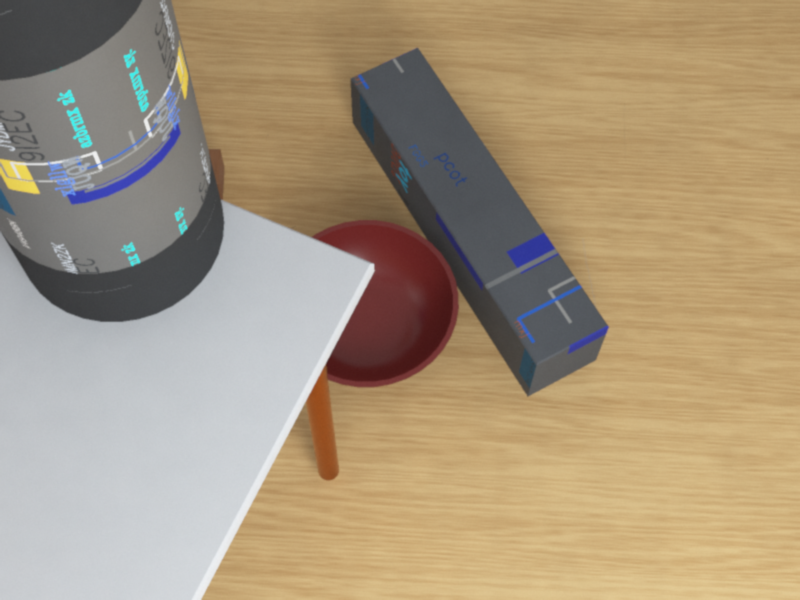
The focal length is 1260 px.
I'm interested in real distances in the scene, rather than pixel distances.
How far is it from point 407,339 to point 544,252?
0.087 metres

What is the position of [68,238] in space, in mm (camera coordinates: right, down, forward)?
(-103, -19, 393)

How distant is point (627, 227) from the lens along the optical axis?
708mm

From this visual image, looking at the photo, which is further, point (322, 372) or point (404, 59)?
point (404, 59)

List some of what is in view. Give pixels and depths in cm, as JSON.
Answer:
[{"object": "box", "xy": [476, 222], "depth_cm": 65.6}]

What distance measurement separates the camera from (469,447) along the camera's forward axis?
653 mm

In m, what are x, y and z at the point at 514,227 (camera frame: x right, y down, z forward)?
(0.060, -0.038, 0.655)

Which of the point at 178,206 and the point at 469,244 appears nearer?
the point at 178,206

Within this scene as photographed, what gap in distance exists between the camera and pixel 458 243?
0.651m

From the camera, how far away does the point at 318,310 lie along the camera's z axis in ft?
1.490

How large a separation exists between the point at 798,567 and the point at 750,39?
321mm

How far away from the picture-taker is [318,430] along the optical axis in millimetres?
574

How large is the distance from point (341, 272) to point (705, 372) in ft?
0.932

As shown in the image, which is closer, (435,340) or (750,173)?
(435,340)

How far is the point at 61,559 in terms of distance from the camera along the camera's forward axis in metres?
0.416

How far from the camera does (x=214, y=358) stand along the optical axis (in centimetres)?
44.6

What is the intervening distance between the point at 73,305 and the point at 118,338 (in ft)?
0.064

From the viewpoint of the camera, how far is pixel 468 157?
673 millimetres
